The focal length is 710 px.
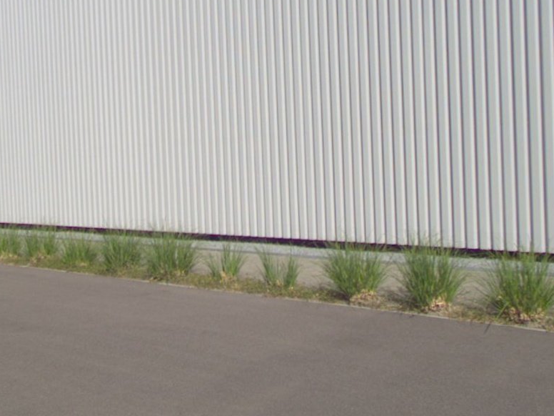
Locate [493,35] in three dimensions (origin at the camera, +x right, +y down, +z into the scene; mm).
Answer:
(2432, -1905, 8294)

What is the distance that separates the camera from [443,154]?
8.79 meters

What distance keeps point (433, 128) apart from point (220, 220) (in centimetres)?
367

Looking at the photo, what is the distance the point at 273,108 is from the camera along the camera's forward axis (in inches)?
400

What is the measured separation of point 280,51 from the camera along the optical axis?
10021 mm

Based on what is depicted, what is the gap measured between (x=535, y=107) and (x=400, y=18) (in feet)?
6.30

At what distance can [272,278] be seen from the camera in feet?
24.3

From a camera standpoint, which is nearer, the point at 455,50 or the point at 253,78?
the point at 455,50

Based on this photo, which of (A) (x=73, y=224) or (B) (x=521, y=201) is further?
(A) (x=73, y=224)

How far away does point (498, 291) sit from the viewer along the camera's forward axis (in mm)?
6506

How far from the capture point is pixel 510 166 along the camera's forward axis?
8.34 m

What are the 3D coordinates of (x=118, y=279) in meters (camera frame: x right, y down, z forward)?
(-1.93, 0.85, 8.60)

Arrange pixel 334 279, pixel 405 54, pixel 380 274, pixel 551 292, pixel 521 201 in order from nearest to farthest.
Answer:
pixel 551 292
pixel 380 274
pixel 334 279
pixel 521 201
pixel 405 54

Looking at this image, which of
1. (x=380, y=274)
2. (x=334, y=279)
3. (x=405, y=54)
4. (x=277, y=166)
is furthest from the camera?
(x=277, y=166)

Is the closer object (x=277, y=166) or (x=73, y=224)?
(x=277, y=166)

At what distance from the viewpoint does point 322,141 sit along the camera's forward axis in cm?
974

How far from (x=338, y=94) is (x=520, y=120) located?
2.34 metres

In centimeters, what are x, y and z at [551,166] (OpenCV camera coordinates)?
(294, -45, 808)

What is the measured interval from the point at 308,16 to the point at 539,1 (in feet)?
9.80

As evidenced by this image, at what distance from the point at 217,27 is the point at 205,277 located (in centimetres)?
416

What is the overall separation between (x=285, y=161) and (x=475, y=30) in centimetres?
307

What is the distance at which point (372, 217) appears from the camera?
938cm

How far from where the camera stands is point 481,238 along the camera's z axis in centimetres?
858
